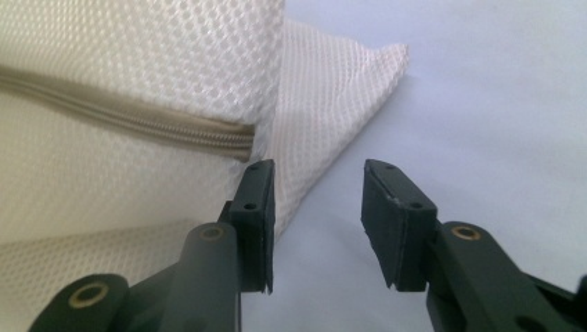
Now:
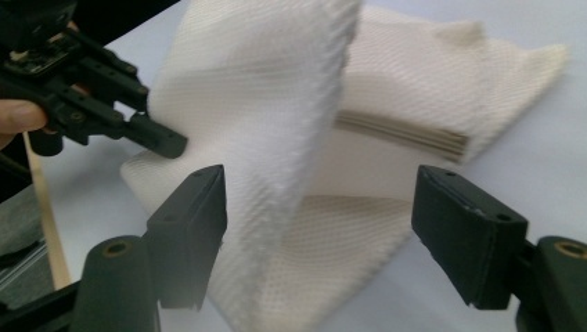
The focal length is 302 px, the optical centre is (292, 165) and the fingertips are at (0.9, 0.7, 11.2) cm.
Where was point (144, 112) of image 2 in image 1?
out of view
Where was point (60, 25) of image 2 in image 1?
out of view
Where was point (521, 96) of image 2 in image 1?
[364, 103]
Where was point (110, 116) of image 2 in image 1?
out of view
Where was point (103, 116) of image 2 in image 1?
out of view
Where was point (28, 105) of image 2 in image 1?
out of view
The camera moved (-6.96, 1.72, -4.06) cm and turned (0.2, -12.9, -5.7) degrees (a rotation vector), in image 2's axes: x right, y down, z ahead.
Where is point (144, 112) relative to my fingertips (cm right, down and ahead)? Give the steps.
Same point in image 1: out of view, so can't triangulate
Depth ≈ 24.3 cm
Right of the camera = (x − centre x) × depth / focal length = (144 − 292) × 24.3 / 302 = -11.9 cm
Down from the camera = (y − centre y) × depth / focal length = (112 − 165) × 24.3 / 302 = -4.3 cm
From the fingertips = (right, down, depth) − fingertips = (-11.9, -4.3, 24.3) − (0.9, 0.7, 11.2) = (-12.8, -5.0, 13.1) cm
If I closed now, would that point be between the fingertips? no
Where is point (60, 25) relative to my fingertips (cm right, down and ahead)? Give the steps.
Same point in image 1: out of view, so can't triangulate
Depth ≈ 21.8 cm
Right of the camera ≈ -17.0 cm
Down from the camera ≈ -10.2 cm
From the fingertips = (right, down, depth) − fingertips = (-17.0, -10.2, 21.8) − (0.9, 0.7, 11.2) = (-17.9, -10.9, 10.6) cm
If I closed now, would that point be between the fingertips? no
